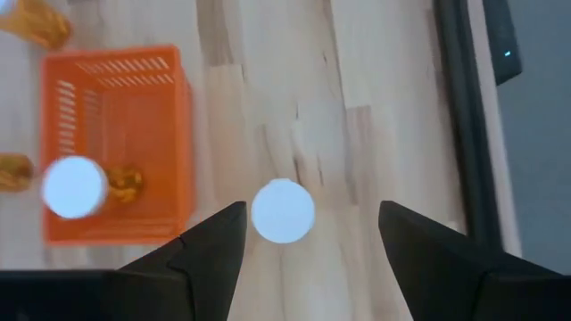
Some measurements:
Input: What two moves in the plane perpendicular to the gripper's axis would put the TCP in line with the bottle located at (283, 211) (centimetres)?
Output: It's 1.2 centimetres left and 4.9 centimetres down.
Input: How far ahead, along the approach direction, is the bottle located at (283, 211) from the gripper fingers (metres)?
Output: Something like 0.084 metres.
